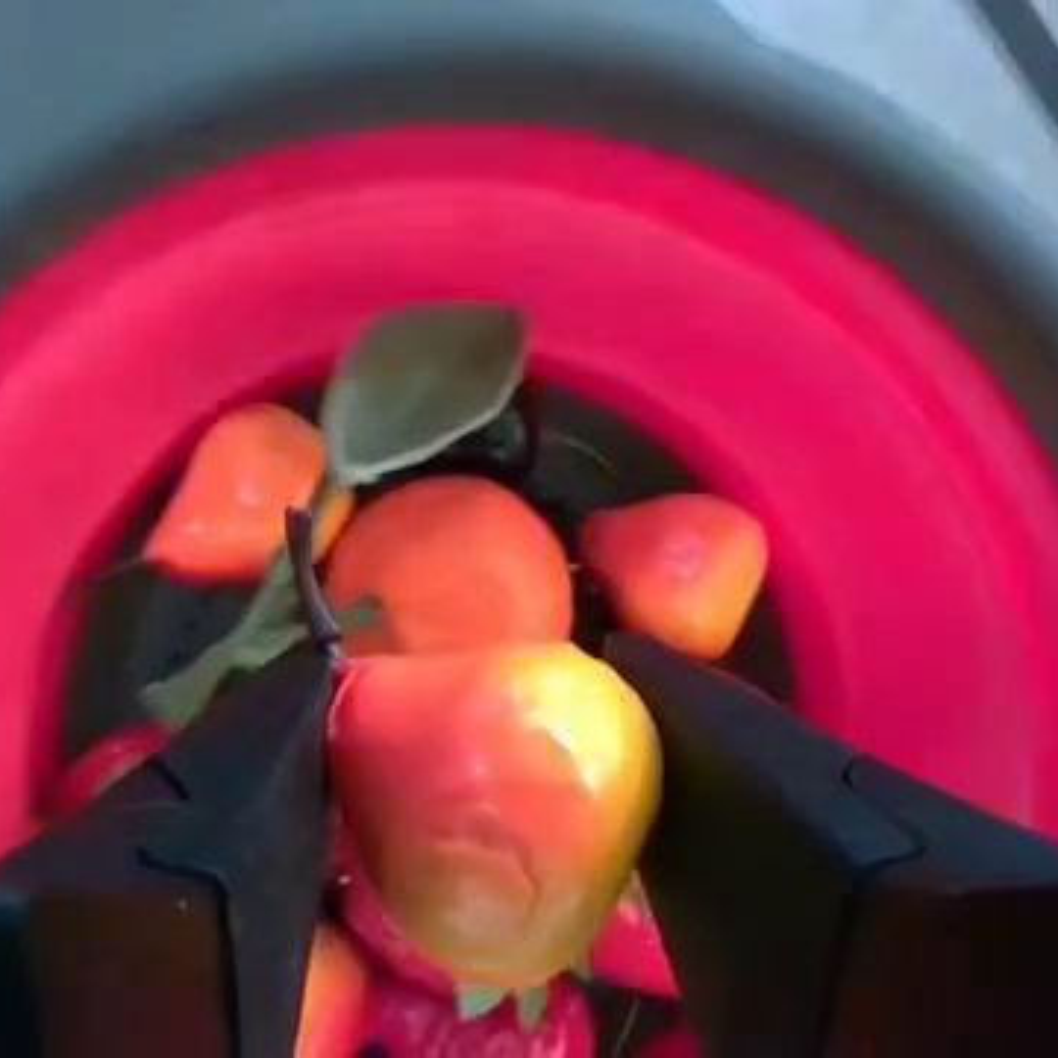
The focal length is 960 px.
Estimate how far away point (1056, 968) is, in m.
0.044
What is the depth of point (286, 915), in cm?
7.9
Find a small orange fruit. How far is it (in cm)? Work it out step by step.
Pixel: (448, 553)
Endpoints: (329, 568), (564, 560)
Span in the image = √((564 - 329)² + (568 - 560)²) = 235 px
Actual span ≈ 3.9 cm
Distance from the camera = focal length · actual span / span in the image = 960 · 3.9 / 235 = 15.9 cm
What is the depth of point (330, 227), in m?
0.144
